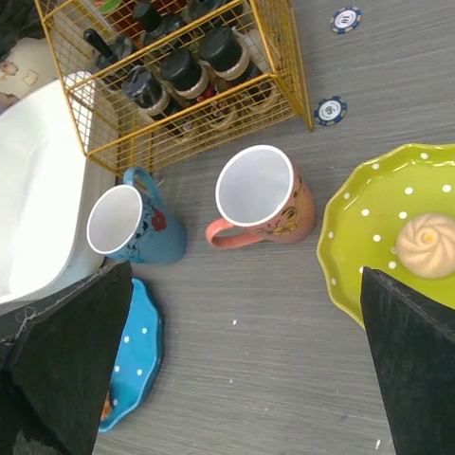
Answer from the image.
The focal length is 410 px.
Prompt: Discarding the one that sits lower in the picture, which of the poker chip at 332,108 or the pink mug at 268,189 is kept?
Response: The poker chip.

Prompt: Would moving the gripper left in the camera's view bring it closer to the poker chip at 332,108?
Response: No.

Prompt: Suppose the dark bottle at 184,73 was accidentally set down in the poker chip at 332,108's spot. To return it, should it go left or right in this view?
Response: Left.

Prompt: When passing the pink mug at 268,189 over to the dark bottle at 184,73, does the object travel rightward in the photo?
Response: No.

